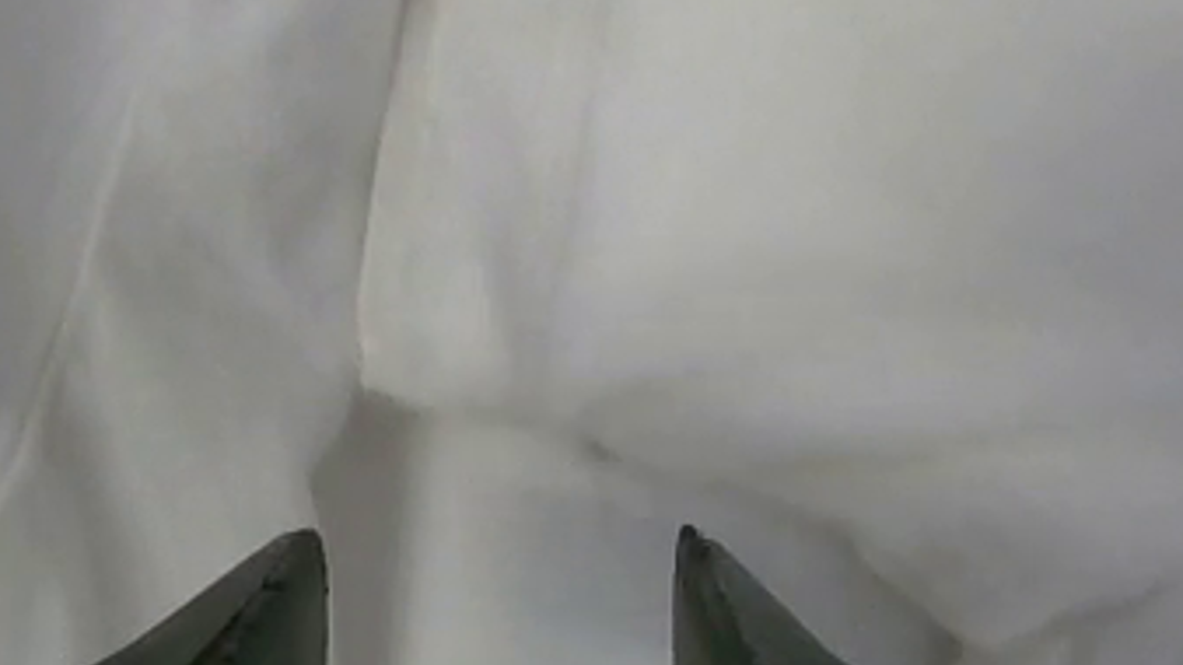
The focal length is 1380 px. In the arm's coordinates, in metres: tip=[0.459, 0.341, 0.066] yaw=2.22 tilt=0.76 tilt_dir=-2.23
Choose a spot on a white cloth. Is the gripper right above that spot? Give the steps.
White cloth: pixel (1009, 106)
Where the gripper would land: (576, 495)
Error right in the picture ≈ 0.052 m
Error up in the picture ≈ 0.049 m
Picture right, in the arm's axes = (cos(yaw), sin(yaw)) = (cos(2.22), sin(2.22)) = (-0.605, 0.797)
Picture up, in the arm's axes = (-sin(yaw), cos(yaw)) = (-0.797, -0.605)
Move = error right × picture right + error up × picture up = 0.052 × (-0.605, 0.797) + 0.049 × (-0.797, -0.605) = (-0.071, 0.012) m
Target = tip + move = (0.459, 0.341) + (-0.071, 0.012) = (0.388, 0.353) m
Length of the move = √((-0.071)² + 0.012²) = 0.072 m
Lined up (within 0.02 m)? 0.072 ≥ 0.02, so no
